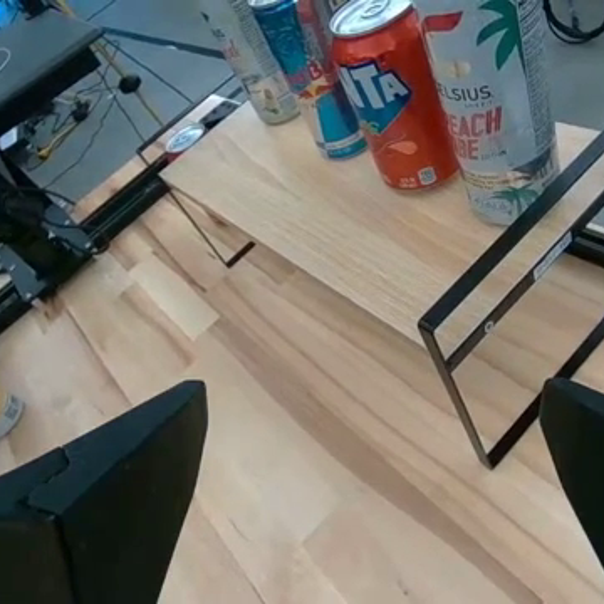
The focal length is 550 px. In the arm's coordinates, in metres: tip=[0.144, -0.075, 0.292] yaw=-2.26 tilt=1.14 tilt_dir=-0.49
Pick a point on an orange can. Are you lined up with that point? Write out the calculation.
Orange can: at (376, 49)
Going straight down, the gripper lands: below the image
Gap right in the image ≈ 0.000 m
Gap up in the image ≈ 0.255 m
Image right, in the arm's axes = (cos(yaw), sin(yaw)) = (cos(-2.26), sin(-2.26)) = (-0.636, -0.772)
Image up, in the arm's axes = (-sin(yaw), cos(yaw)) = (0.772, -0.636)
Move = gap right × image right + gap up × image up = 0.000 × (-0.636, -0.772) + 0.255 × (0.772, -0.636) = (0.197, -0.162) m
Target = tip + move = (0.144, -0.075) + (0.197, -0.162) = (0.341, -0.237) m
Length of the move = √(0.197² + (-0.162)²) = 0.255 m
Lined up (within 0.02 m)? 0.255 ≥ 0.02, so no
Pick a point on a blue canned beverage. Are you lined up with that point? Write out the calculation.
Blue canned beverage: at (294, 42)
Going straight down, the gripper lands: below the image
Gap right in the image ≈ -0.058 m
Gap up in the image ≈ 0.332 m
Image right, in the arm's axes = (cos(yaw), sin(yaw)) = (cos(-2.26), sin(-2.26)) = (-0.636, -0.772)
Image up, in the arm's axes = (-sin(yaw), cos(yaw)) = (0.772, -0.636)
Move = gap right × image right + gap up × image up = -0.058 × (-0.636, -0.772) + 0.332 × (0.772, -0.636) = (0.293, -0.166) m
Target = tip + move = (0.144, -0.075) + (0.293, -0.166) = (0.437, -0.241) m
Length of the move = √(0.293² + (-0.166)²) = 0.337 m
Lined up (within 0.02 m)? 0.337 ≥ 0.02, so no
